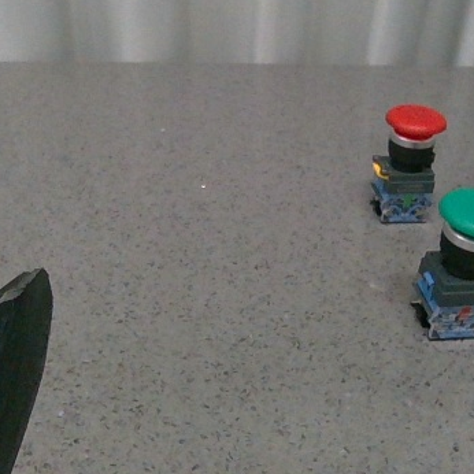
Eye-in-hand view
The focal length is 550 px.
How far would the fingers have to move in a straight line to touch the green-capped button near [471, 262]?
The gap is 7.9 in.

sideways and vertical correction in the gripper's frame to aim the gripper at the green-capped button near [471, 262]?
The gripper should go 4.5 in to the right and 4.2 in down.

